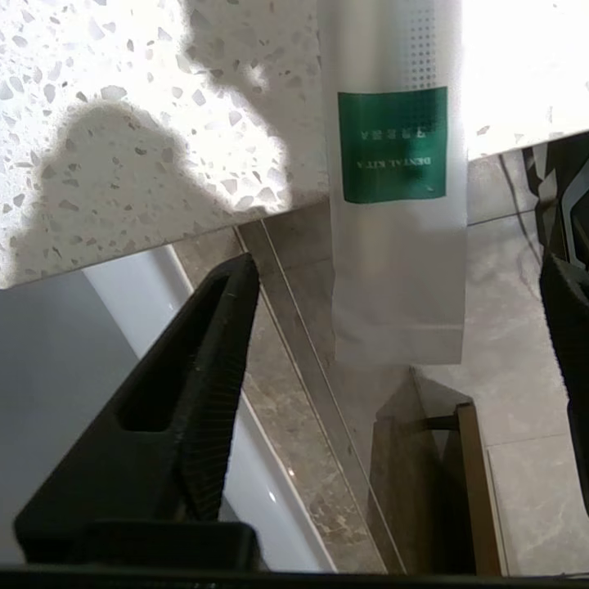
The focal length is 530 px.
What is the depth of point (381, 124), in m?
0.133
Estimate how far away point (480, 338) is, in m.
1.206
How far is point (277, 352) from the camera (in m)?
0.512
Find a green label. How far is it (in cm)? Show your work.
Pixel: (394, 121)
Edges: (392, 92), (397, 199)
Size in pixels = sqrt((397 - 392)^2 + (199 - 92)^2) = 107 px
Actual size ≈ 2.7 cm
Depth = focal length * actual size / size in pixels = 530 * 2.7 / 107 = 13.4 cm
